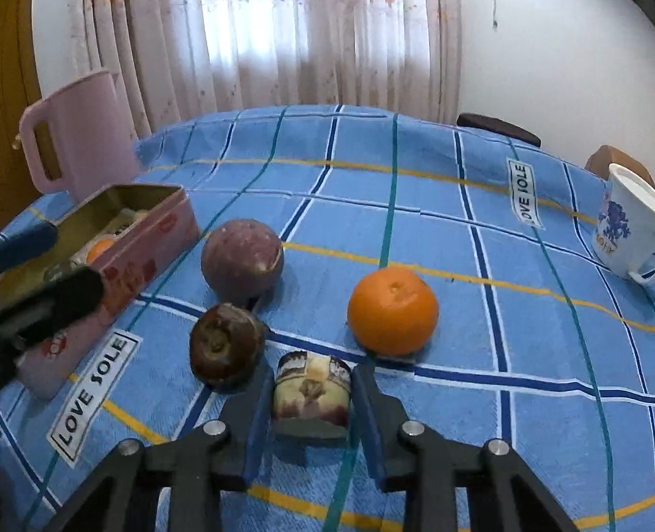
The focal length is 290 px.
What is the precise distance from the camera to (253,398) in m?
0.089

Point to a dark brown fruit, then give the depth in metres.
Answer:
[224, 345], 0.127 metres

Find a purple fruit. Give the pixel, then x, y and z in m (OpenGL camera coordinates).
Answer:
(243, 260), at (-0.046, 0.004, -0.155)

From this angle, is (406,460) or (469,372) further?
(469,372)

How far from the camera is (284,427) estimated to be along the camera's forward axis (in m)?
0.097

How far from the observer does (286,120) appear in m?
0.364

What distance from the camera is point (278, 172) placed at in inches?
13.00

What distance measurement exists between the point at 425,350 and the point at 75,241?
35.1 cm

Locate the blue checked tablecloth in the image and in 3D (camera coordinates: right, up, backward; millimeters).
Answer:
[426,198], at (99, 68, -274)

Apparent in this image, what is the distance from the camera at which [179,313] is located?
17.1 cm

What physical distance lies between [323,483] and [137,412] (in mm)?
103

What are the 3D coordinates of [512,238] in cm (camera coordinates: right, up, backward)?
(17.0, 2.9, -22.8)

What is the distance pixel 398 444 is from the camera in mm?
70

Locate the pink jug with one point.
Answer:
(84,132)

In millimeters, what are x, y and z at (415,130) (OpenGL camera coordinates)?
(106, 164, -312)

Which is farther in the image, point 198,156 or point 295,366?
point 198,156

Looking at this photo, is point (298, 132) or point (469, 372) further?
point (298, 132)

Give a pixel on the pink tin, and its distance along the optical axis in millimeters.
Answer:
[136, 255], 180 millimeters

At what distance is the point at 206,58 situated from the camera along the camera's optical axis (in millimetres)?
813

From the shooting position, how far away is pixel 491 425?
4.28 inches

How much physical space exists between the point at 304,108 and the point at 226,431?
405 mm

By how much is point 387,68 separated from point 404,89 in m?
0.273
